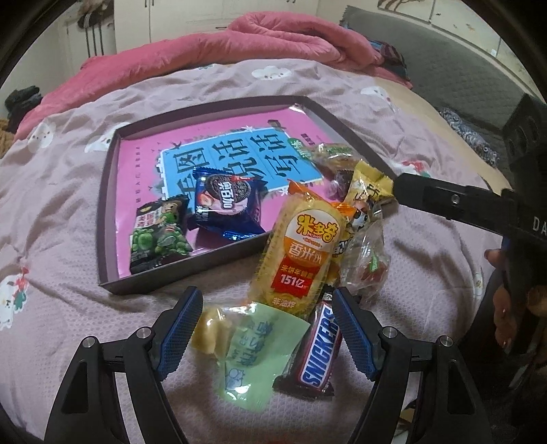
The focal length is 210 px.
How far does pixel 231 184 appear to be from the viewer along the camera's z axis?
172mm

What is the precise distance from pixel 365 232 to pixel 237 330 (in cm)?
10.7

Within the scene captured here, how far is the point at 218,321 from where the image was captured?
0.386 ft

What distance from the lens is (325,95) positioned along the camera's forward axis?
33.6 cm

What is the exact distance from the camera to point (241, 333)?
4.79 inches

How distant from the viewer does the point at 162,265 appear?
12.8 cm

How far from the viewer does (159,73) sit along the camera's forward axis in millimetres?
423

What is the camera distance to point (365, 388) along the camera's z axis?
11.4 centimetres

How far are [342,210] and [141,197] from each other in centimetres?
18.6

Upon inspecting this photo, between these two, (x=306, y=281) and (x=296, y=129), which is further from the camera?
(x=296, y=129)

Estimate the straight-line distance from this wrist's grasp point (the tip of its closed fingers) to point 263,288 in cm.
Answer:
0.3

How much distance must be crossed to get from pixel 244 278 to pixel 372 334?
0.104 metres

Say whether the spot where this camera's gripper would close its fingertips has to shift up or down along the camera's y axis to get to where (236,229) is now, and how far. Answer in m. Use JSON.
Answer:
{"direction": "up", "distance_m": 0.038}

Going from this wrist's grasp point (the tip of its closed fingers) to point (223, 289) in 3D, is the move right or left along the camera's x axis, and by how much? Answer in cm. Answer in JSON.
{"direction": "left", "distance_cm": 3.3}

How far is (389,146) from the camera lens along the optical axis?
0.297 meters

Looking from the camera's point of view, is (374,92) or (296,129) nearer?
(296,129)

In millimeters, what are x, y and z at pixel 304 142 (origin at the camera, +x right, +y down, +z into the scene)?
(46, -122, 259)

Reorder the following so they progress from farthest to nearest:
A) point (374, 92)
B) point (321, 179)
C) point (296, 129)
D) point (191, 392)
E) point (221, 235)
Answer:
point (374, 92), point (296, 129), point (321, 179), point (221, 235), point (191, 392)

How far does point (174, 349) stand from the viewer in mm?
70

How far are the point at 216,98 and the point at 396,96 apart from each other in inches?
30.80

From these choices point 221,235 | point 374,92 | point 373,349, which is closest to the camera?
point 373,349

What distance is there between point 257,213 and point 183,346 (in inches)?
4.69

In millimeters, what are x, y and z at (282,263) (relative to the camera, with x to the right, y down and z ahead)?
(8, 18, 125)

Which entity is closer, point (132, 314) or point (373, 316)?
point (373, 316)

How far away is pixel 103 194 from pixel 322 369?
23.0 centimetres

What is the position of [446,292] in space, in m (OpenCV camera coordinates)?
(0.186, 0.062, 0.157)

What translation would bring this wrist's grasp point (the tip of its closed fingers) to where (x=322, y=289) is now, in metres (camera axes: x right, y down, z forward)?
(0.037, 0.004, 0.010)
